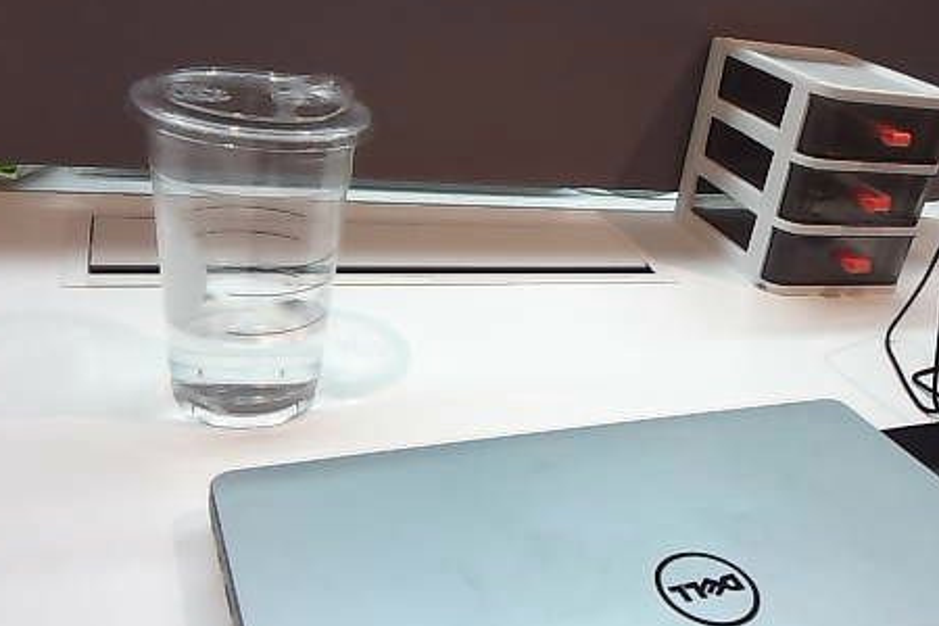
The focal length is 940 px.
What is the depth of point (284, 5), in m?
0.639
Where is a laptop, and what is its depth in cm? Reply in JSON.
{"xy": [798, 624], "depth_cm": 34.7}
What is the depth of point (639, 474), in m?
0.417
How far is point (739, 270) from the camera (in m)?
0.744
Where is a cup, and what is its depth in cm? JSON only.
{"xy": [251, 149], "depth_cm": 37.1}
